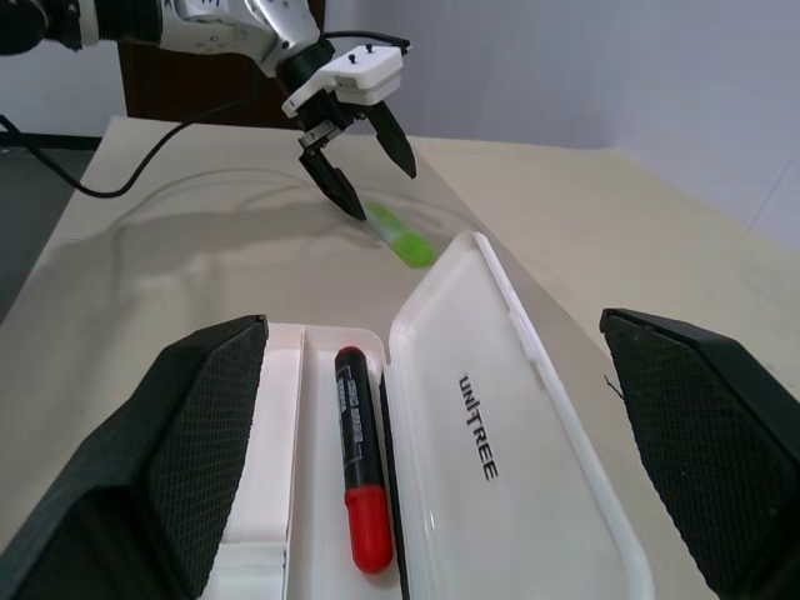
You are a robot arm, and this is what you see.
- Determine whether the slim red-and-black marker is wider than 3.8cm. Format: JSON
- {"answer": false}
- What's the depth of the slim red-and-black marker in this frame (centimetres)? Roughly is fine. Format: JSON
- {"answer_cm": 22}
